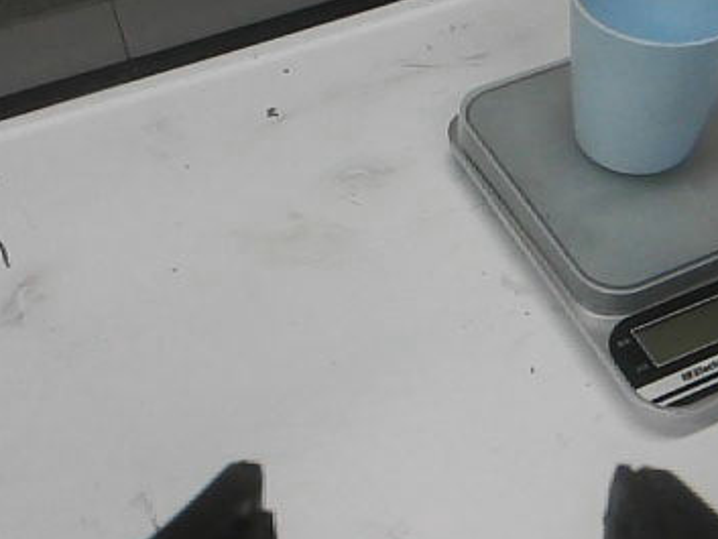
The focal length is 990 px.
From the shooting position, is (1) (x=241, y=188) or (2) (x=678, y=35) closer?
(2) (x=678, y=35)

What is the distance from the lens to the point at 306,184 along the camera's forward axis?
20.27 inches

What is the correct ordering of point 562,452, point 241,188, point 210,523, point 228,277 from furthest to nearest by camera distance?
point 241,188 → point 228,277 → point 562,452 → point 210,523

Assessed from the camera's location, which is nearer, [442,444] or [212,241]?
[442,444]

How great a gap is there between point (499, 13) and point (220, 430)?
31.5 cm

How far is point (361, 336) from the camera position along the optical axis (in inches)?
17.66

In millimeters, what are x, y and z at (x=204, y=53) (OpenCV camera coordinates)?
(-87, -122, 586)

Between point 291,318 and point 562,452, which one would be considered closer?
point 562,452

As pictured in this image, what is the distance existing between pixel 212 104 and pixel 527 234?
0.20 m

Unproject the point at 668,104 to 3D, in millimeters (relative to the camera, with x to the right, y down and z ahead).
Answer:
(128, -68, 407)

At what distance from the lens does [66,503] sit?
1.333 ft

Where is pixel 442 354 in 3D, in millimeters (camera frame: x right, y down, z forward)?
(37, 38, 439)

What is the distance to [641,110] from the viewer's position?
412 mm

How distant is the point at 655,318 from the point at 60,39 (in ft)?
1.11

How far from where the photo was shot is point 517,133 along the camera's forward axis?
473 millimetres

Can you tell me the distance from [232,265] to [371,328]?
0.253ft

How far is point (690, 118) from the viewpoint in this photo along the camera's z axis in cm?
42.0

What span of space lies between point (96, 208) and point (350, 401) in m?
0.17

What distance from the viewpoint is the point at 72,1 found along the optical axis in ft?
1.73

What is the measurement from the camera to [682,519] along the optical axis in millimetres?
100

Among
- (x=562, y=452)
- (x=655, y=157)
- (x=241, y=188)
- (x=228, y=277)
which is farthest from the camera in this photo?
(x=241, y=188)

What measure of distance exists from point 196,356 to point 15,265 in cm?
10.7

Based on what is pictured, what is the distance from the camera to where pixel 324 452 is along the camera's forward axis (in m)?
0.41
